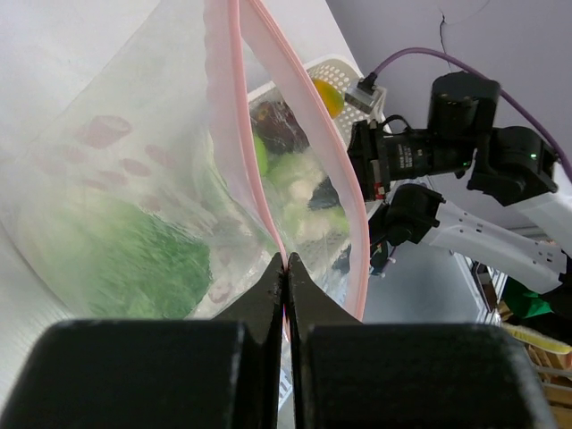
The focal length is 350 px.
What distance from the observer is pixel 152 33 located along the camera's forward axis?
439 millimetres

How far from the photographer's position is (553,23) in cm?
56.4

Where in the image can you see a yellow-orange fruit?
[328, 97]

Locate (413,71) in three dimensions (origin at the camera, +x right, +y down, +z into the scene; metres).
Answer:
(0.264, -0.309, 0.736)

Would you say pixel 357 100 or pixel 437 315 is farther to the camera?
pixel 437 315

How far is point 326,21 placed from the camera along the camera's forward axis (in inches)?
26.60

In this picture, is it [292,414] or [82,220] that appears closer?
[292,414]

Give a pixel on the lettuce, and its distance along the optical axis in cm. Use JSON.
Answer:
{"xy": [134, 260], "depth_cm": 39.2}

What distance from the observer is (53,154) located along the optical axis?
35.3cm

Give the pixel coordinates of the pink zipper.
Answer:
(237,115)

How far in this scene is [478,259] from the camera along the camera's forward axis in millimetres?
538

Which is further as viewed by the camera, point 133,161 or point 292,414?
point 133,161

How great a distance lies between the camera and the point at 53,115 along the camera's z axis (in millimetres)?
357

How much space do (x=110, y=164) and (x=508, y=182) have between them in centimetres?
44.2

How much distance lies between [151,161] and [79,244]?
0.122 meters

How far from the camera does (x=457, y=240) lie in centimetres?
52.8

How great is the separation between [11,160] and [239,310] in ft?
1.176

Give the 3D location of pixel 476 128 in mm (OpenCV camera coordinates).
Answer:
(206, -98, 380)

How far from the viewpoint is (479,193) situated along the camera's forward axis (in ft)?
2.576

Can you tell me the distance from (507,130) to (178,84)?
397 millimetres
